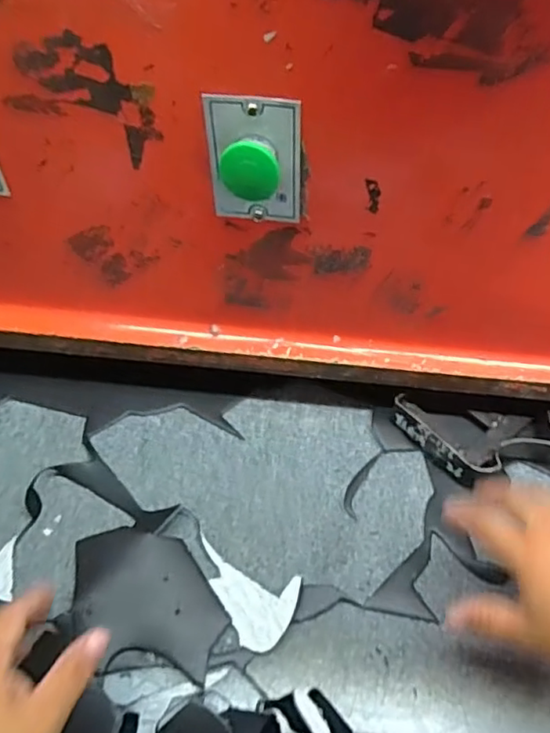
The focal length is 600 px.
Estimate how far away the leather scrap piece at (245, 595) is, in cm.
45.6
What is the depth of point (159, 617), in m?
0.444
